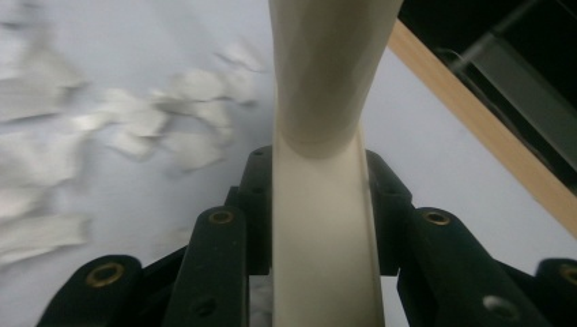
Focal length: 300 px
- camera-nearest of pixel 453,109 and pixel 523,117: pixel 453,109
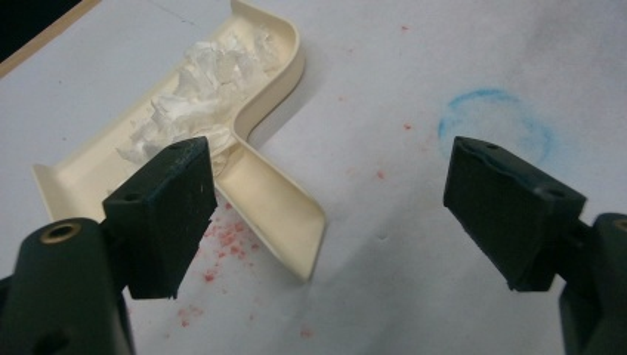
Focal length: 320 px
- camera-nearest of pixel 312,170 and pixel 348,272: pixel 348,272
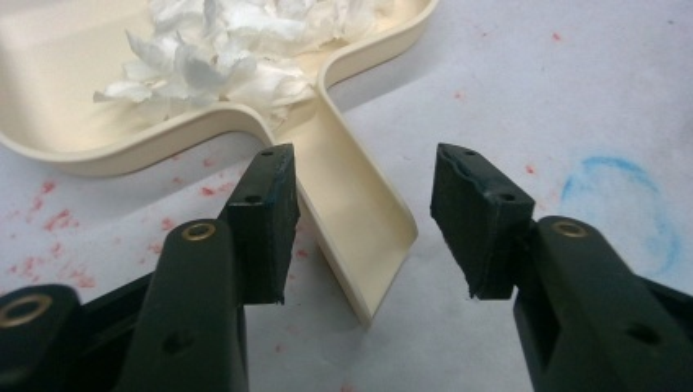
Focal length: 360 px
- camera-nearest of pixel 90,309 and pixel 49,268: pixel 90,309
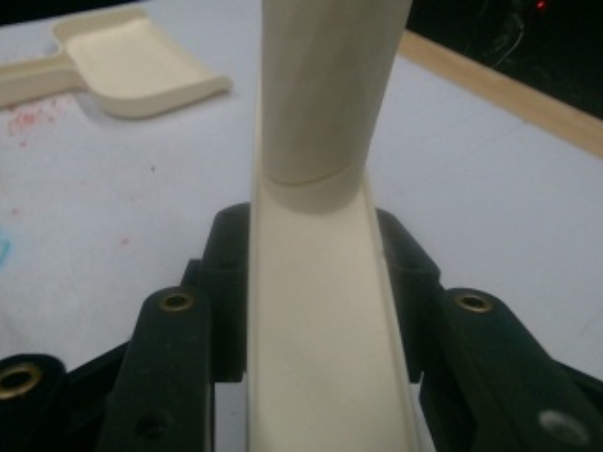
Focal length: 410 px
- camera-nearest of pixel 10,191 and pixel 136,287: pixel 136,287
